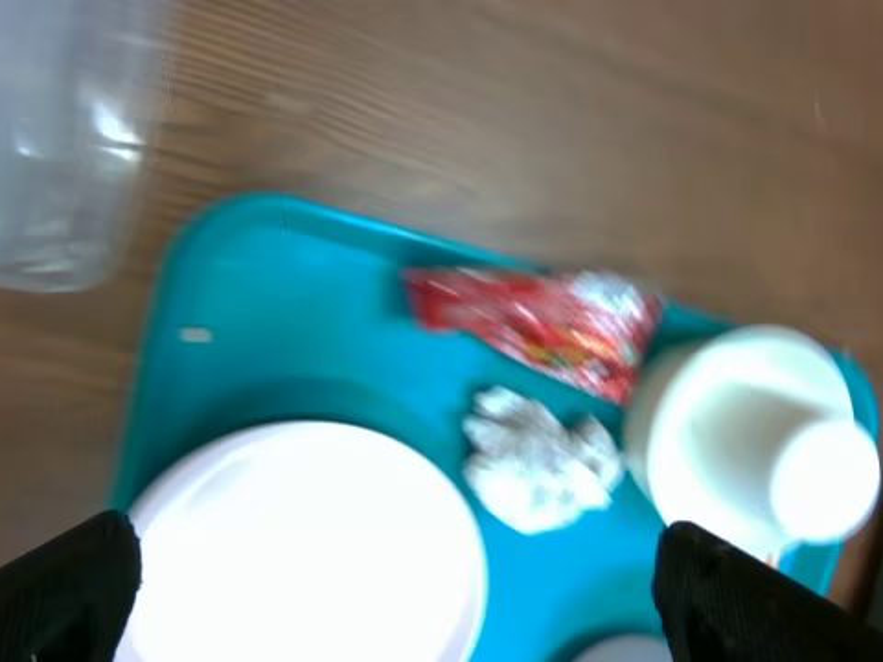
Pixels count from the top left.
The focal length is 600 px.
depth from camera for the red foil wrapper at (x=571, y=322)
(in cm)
around 30.0 cm
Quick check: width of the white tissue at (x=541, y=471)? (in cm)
around 7.9 cm
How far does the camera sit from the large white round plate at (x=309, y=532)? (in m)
around 0.307 m
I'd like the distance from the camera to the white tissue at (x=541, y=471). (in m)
around 0.309 m
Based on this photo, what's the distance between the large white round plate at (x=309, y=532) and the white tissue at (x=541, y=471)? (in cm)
around 12.4 cm
